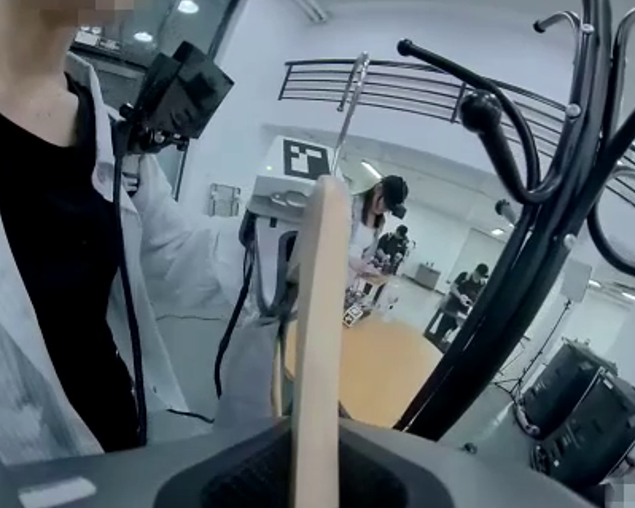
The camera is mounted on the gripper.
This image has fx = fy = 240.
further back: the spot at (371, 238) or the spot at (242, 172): The spot at (242, 172)
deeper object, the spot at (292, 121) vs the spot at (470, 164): The spot at (292, 121)
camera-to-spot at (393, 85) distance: 3.5 m
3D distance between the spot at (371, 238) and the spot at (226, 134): 3.9 m
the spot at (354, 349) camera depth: 1.1 m
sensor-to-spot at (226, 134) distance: 4.2 m
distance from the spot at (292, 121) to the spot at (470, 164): 3.2 m
